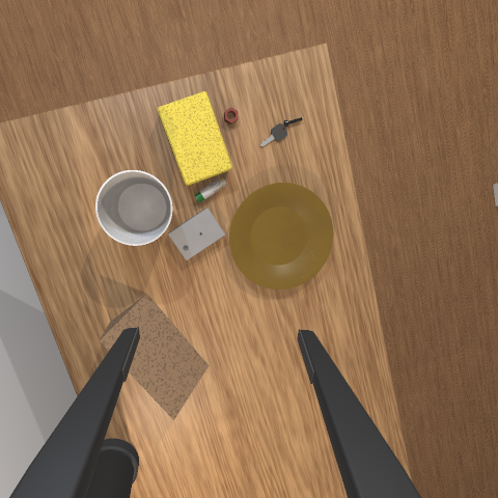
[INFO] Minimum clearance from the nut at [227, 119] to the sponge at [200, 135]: 17 millimetres
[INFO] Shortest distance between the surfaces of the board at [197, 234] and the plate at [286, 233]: 6 millimetres
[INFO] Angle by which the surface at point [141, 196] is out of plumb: 90°
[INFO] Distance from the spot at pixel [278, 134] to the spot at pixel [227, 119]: 81 millimetres
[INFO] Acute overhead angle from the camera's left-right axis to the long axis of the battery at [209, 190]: 33°
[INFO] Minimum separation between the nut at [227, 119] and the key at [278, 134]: 49 millimetres
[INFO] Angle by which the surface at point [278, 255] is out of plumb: 90°
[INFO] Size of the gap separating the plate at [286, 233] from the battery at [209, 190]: 35 millimetres
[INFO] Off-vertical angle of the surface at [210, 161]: 90°
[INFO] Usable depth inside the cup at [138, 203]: 87 millimetres
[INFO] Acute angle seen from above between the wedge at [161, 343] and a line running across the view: 54°
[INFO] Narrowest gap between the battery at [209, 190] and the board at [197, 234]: 12 millimetres
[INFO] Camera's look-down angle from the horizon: 75°
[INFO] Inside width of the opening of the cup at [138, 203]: 87 millimetres
